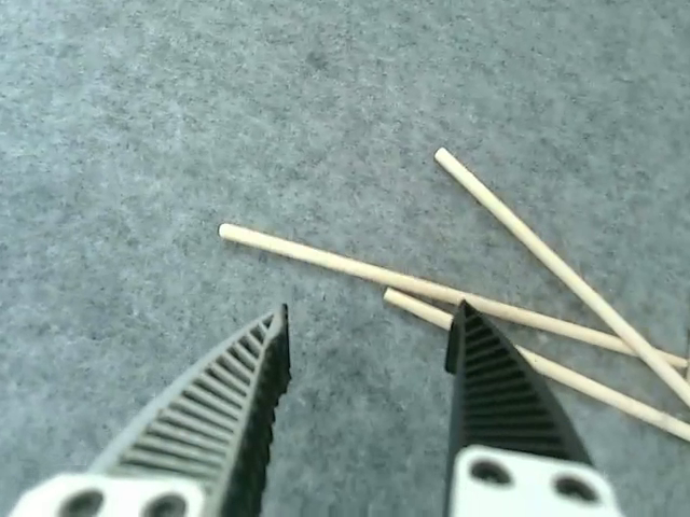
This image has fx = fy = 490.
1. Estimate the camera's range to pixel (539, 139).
about 23.4 centimeters
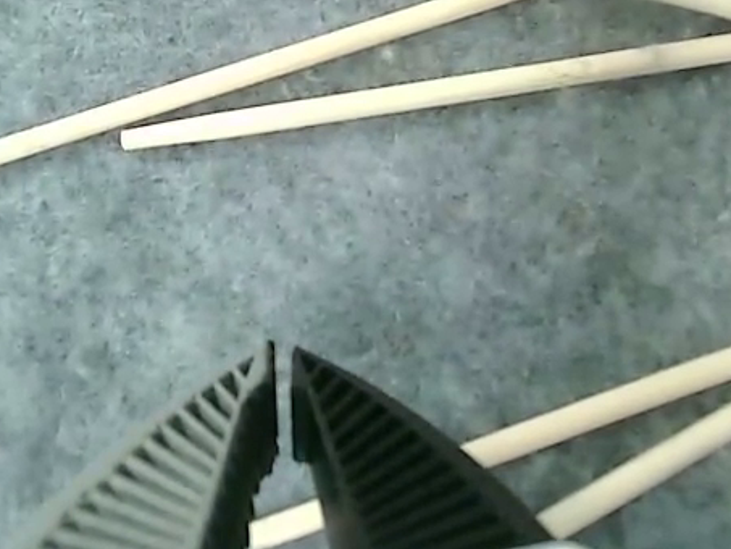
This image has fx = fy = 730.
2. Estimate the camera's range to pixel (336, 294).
about 15.7 centimeters
